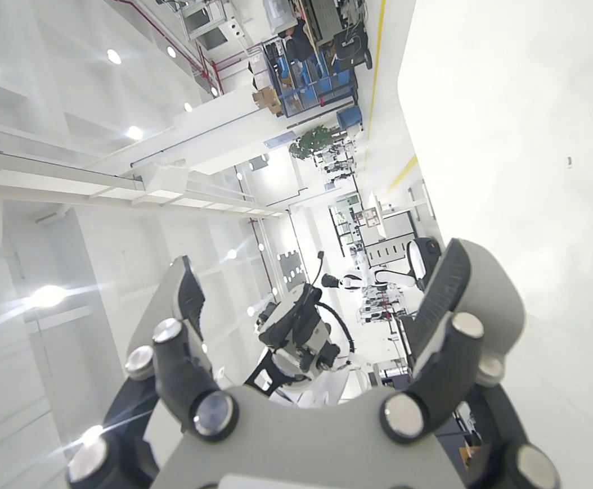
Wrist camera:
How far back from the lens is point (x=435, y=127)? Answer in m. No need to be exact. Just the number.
0.5
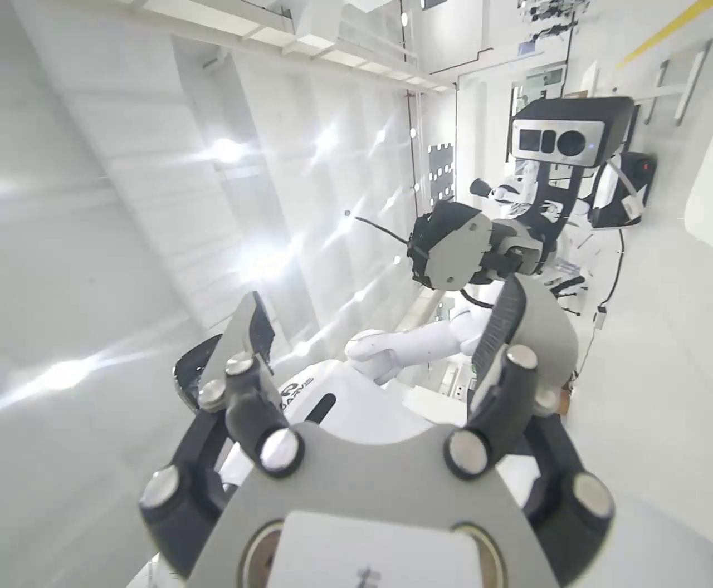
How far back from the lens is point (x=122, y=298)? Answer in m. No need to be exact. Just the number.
3.3
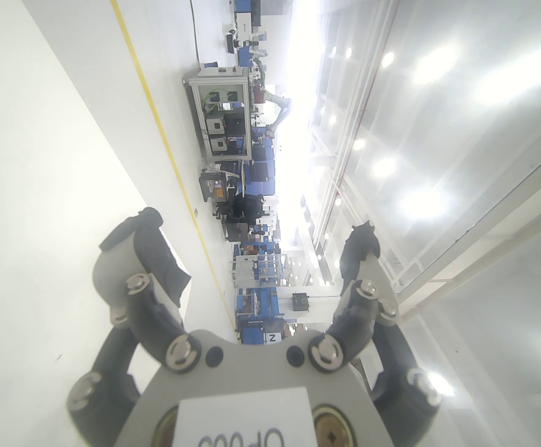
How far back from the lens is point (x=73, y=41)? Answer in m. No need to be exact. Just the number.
1.1
